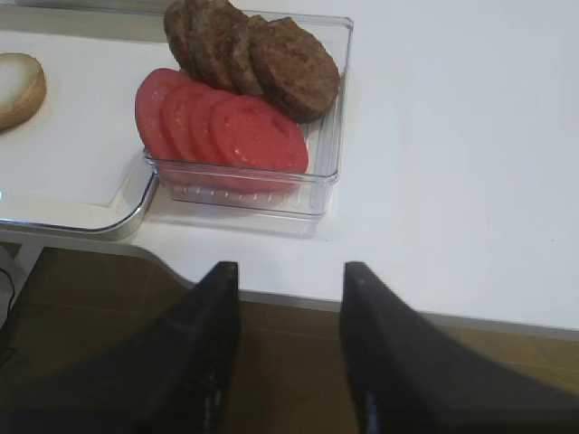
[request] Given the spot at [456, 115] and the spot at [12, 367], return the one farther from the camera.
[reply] the spot at [12, 367]
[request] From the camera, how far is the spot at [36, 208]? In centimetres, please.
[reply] approximately 32.0 centimetres
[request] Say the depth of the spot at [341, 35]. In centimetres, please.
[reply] approximately 43.3 centimetres
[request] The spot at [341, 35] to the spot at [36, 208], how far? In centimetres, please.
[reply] approximately 30.8 centimetres
